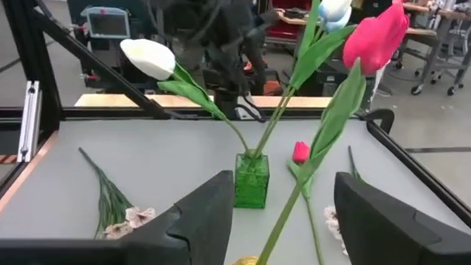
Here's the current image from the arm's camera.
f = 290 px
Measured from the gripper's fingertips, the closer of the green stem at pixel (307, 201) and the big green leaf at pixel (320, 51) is the big green leaf.
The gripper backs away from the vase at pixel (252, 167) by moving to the right.
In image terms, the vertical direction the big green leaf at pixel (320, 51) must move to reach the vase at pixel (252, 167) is down.
